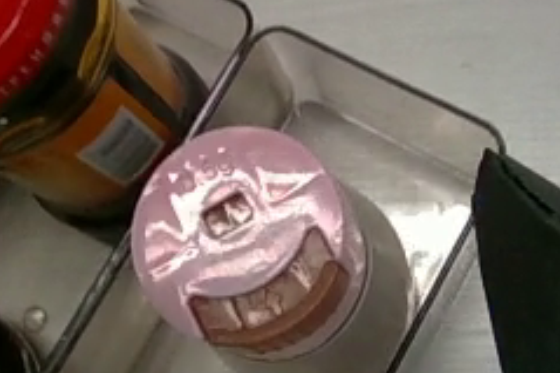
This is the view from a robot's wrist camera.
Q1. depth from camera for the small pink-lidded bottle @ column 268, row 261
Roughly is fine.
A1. 19 cm.

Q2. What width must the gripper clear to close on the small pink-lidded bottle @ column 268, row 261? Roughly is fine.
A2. 4 cm.

